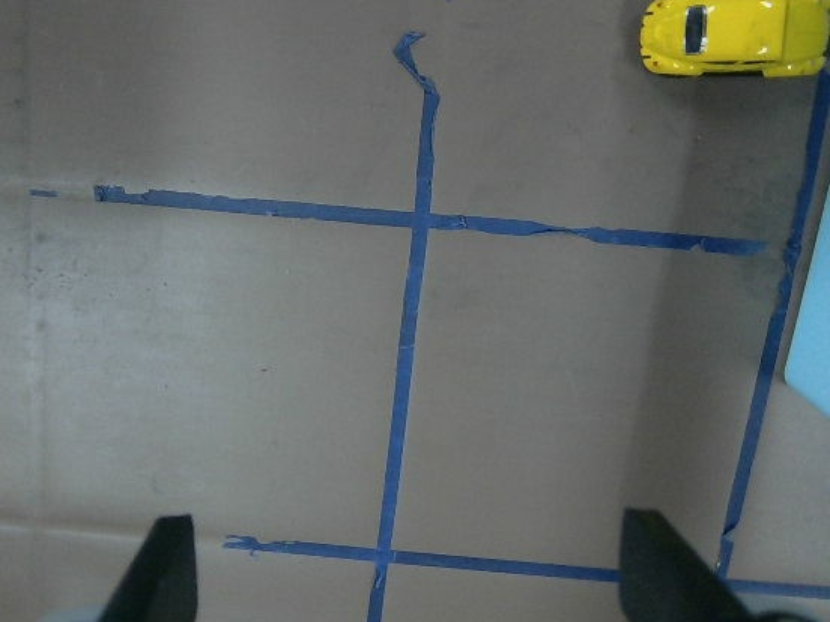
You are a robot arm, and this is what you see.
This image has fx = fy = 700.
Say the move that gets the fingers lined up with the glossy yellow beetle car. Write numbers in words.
Eighteen centimetres to the right, seventeen centimetres up.

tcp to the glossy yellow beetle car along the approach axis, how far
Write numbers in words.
Twenty-five centimetres.

